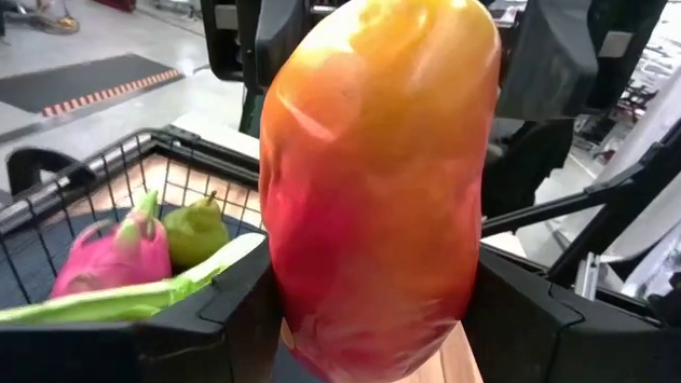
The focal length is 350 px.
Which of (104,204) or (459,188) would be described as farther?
(104,204)

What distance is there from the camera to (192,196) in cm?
52.3

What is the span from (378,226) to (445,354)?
1.385 feet

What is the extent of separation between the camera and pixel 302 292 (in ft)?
0.275

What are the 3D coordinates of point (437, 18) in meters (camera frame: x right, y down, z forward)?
(0.019, -0.034, 0.068)

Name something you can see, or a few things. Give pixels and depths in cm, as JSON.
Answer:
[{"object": "green pear", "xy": [195, 229], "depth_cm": 37.4}, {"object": "pink dragon fruit", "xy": [109, 262], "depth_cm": 28.3}]

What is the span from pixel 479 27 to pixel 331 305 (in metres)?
0.068

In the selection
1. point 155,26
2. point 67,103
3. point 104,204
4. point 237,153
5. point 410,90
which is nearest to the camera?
point 410,90

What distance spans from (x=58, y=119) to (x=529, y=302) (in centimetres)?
264.5

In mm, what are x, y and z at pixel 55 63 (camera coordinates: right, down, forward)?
(-2135, -963, 2615)

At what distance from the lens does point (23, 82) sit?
7.403 ft

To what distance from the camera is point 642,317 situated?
2.026 ft

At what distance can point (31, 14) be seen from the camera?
3065 mm

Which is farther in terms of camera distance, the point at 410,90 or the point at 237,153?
the point at 237,153

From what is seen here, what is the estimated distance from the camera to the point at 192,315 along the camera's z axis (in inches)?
2.38

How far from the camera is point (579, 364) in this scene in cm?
5.4

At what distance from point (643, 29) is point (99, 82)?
3.188m

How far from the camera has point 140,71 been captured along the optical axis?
9.802 feet
